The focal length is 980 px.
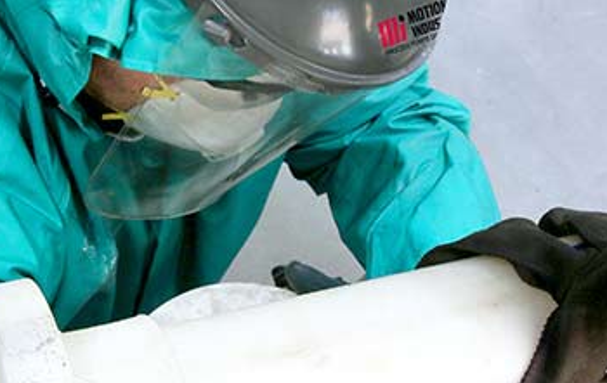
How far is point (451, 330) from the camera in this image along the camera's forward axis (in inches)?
19.8

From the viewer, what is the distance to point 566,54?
2020 mm

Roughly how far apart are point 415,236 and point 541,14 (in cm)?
115

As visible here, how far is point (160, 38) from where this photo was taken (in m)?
0.81

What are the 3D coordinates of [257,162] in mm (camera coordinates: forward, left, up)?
(1025, 48, 31)

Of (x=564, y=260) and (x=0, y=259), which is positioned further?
(x=0, y=259)

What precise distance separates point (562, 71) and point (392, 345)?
5.28 ft

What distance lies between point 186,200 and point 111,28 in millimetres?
289

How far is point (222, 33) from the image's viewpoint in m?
0.78

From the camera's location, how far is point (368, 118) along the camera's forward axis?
1195 millimetres

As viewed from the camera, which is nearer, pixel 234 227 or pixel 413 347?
pixel 413 347

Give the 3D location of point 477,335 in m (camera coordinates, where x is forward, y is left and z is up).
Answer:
(0.51, -0.09, -0.08)

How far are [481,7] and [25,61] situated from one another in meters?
1.36

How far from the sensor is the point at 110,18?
2.57ft

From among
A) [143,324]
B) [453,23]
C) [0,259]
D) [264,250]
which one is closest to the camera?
[143,324]

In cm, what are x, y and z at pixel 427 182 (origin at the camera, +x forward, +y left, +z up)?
(114, -15, 1)

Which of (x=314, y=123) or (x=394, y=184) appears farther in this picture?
(x=394, y=184)

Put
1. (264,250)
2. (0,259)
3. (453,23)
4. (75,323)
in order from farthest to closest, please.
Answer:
1. (453,23)
2. (264,250)
3. (75,323)
4. (0,259)

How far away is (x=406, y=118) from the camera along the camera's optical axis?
120 cm

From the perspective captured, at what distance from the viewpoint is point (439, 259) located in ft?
1.91

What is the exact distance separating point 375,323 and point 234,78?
1.33 feet

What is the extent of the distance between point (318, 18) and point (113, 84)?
24cm

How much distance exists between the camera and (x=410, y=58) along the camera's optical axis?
0.87m
